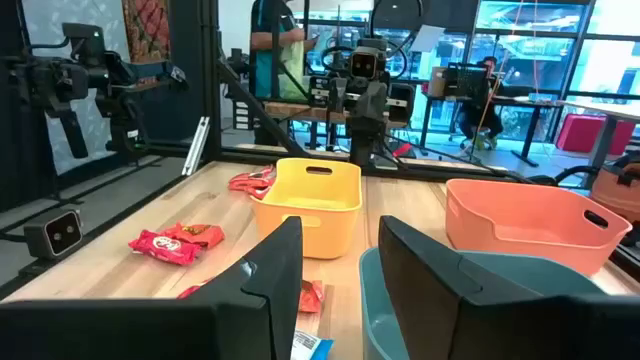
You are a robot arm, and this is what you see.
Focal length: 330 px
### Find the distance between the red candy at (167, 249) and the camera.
0.395 m

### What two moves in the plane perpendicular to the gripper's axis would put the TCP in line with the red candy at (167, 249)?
left by 0.196 m; down by 0.165 m

